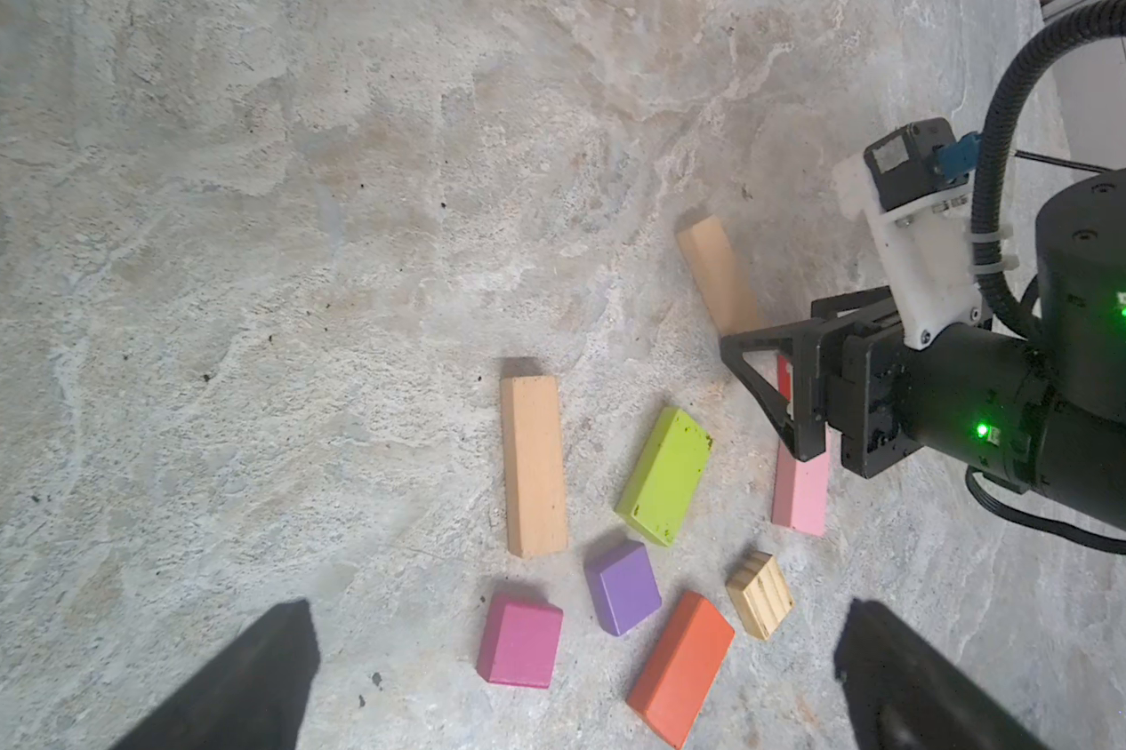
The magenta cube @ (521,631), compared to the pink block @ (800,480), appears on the left side in the image.
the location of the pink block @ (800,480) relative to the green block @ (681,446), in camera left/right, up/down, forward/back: 0.078 m to the right, 0.029 m down and 0.042 m forward
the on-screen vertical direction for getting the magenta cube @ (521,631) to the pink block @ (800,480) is up
